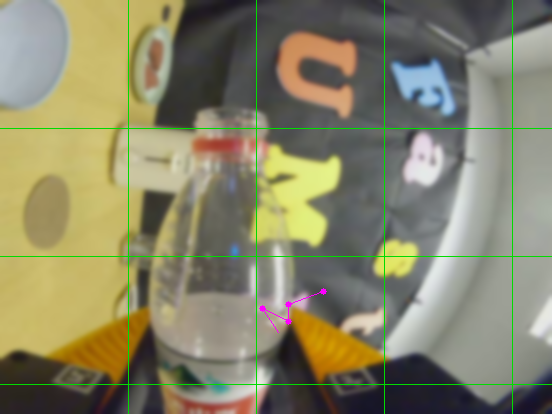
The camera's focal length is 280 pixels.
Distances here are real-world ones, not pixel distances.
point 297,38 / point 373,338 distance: 167 centimetres
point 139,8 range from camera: 33 centimetres
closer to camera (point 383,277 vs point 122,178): point 122,178
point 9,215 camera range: 17 centimetres
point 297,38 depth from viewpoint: 77 centimetres
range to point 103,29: 25 centimetres
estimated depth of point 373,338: 135 centimetres
